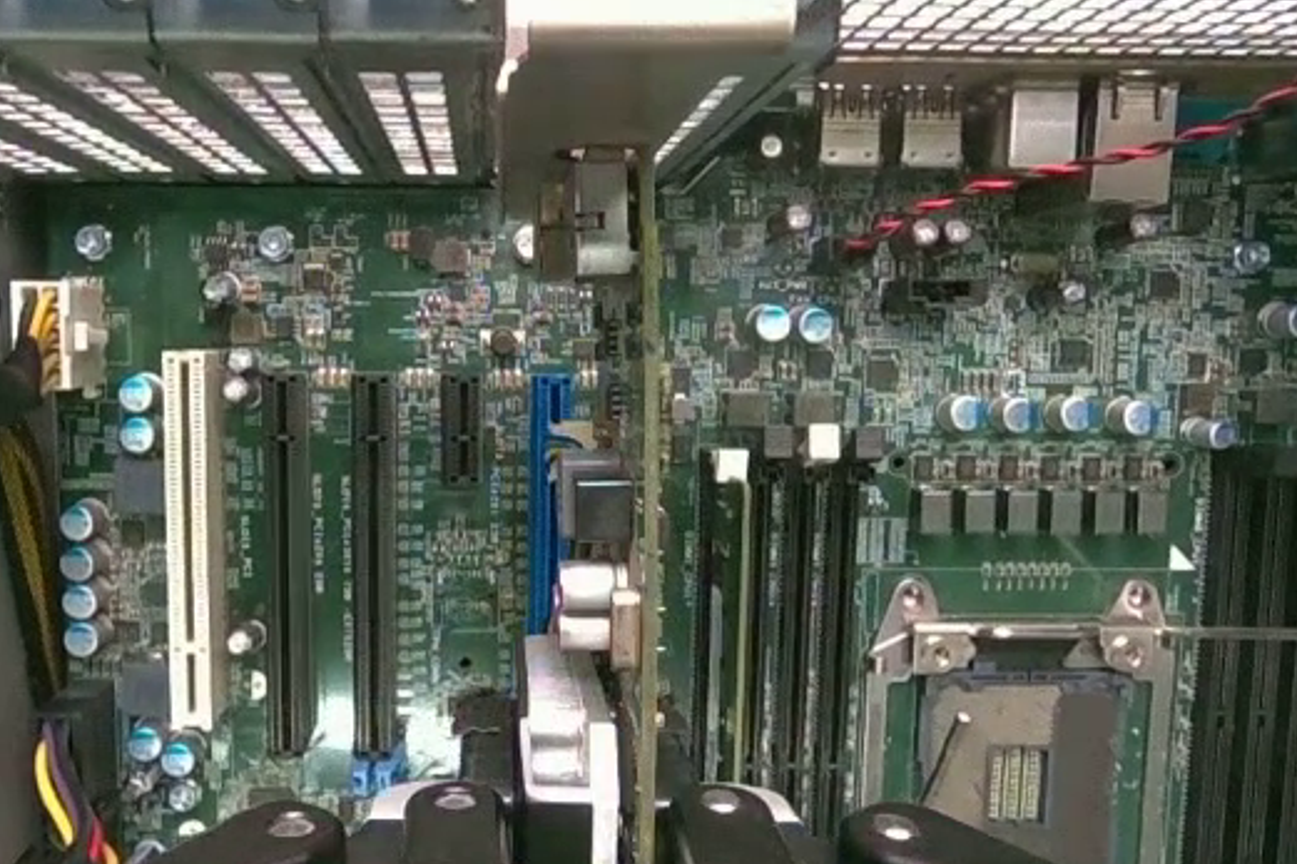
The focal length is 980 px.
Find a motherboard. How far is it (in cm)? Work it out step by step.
Pixel: (939, 441)
Opposite edges: (61, 490), (1211, 527)
Size in pixels = √((1211 - 61)² + (527 - 490)²) = 1151 px
Actual size ≈ 27.6 cm
Distance from the camera = focal length × actual size / size in pixels = 980 × 27.6 / 1151 = 23.5 cm
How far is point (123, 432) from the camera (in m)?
0.220
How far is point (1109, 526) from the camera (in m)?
0.228
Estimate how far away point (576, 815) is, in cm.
11.4
